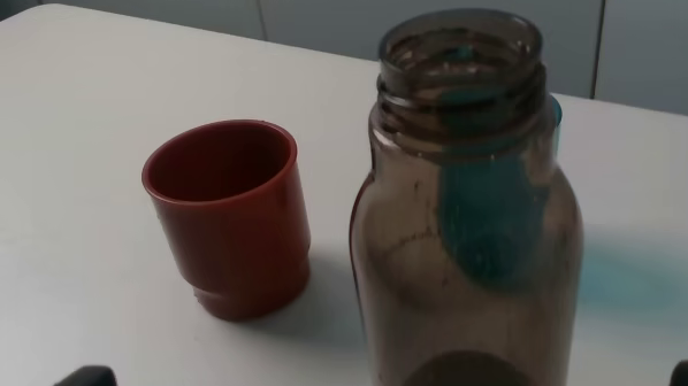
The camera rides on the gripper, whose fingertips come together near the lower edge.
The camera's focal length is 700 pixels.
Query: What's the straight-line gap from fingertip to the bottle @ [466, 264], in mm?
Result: 62mm.
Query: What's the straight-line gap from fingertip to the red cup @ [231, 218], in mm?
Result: 228mm.
